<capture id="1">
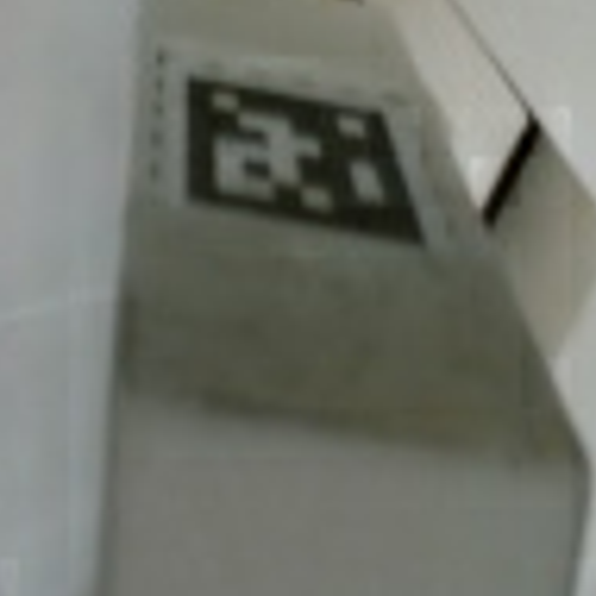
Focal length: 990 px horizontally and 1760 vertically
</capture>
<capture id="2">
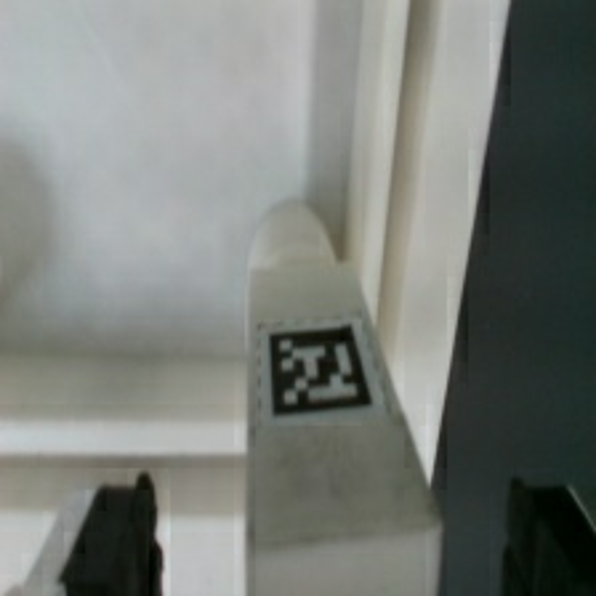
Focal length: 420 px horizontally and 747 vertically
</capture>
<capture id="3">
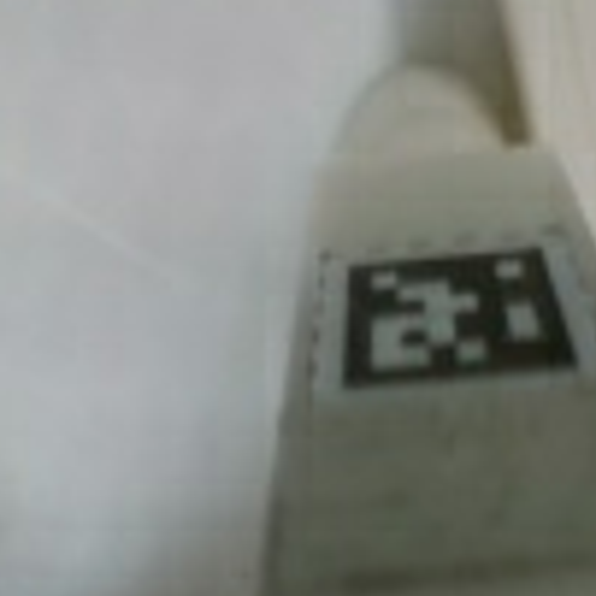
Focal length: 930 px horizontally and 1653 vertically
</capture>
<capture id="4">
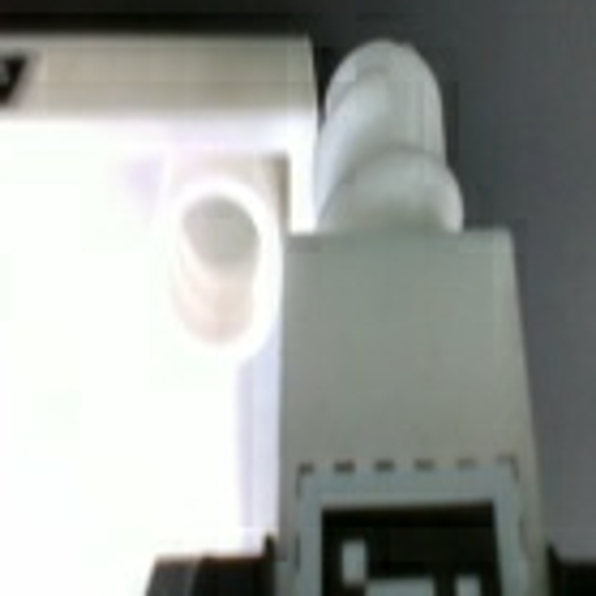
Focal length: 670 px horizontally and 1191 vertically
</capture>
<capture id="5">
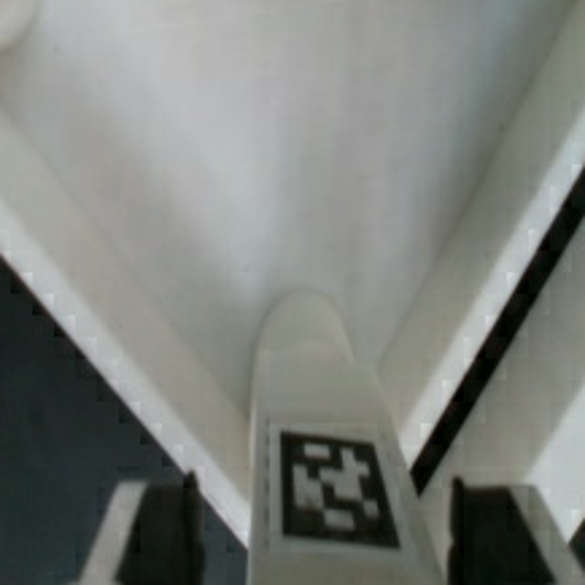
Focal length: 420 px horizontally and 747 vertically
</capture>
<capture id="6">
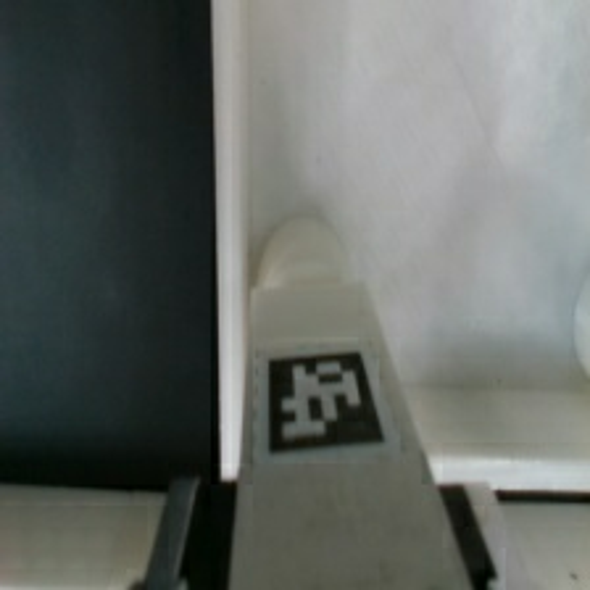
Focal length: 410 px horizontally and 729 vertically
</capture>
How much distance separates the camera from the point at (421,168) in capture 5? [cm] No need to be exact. The camera is separated from the point at (421,168) in capture 5 by 13 centimetres.
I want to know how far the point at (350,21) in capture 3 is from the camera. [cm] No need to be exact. Measured from the camera, the point at (350,21) in capture 3 is 14 centimetres away.
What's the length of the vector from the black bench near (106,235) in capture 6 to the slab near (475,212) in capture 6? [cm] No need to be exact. A string stretched from the black bench near (106,235) in capture 6 to the slab near (475,212) in capture 6 would measure 12 centimetres.
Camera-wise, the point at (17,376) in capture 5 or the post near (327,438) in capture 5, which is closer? Of the two, the point at (17,376) in capture 5 and the post near (327,438) in capture 5, the one nearest the camera is the post near (327,438) in capture 5.
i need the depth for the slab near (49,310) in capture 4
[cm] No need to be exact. The camera sees the slab near (49,310) in capture 4 at a depth of 21 centimetres.
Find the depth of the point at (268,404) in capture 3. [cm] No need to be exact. Along the camera's viewing axis, the point at (268,404) in capture 3 is 16 centimetres out.
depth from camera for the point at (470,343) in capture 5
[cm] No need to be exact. The camera is separated from the point at (470,343) in capture 5 by 12 centimetres.
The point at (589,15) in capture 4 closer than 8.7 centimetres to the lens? No.
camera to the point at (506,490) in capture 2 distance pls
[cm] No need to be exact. The distance between the camera and the point at (506,490) in capture 2 comes out to 20 centimetres.
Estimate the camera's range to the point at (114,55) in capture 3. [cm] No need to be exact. The camera depth at the point at (114,55) in capture 3 is 15 centimetres.
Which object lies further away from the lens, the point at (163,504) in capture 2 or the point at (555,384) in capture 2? Between the point at (163,504) in capture 2 and the point at (555,384) in capture 2, the greater distance from the camera belongs to the point at (555,384) in capture 2.
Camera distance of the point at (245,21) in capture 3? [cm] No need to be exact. The point at (245,21) in capture 3 has a depth from the camera of 15 centimetres.
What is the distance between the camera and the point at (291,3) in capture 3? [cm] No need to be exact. The distance between the camera and the point at (291,3) in capture 3 comes out to 15 centimetres.
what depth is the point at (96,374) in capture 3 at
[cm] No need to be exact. The point at (96,374) in capture 3 sits 16 centimetres from the camera.
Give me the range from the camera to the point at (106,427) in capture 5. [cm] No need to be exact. The point at (106,427) in capture 5 has a depth from the camera of 14 centimetres.
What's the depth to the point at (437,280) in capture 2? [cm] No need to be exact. The camera sees the point at (437,280) in capture 2 at a depth of 14 centimetres.
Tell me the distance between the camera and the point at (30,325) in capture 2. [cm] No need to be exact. Along the camera's viewing axis, the point at (30,325) in capture 2 is 15 centimetres out.
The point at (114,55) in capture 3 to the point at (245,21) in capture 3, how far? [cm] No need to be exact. Measured in 3D, the distance from the point at (114,55) in capture 3 to the point at (245,21) in capture 3 is 2 centimetres.
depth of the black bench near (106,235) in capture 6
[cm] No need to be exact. The range from the camera to the black bench near (106,235) in capture 6 is 14 centimetres.
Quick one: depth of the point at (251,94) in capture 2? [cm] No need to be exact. Seen from the camera, the point at (251,94) in capture 2 lies at a depth of 14 centimetres.
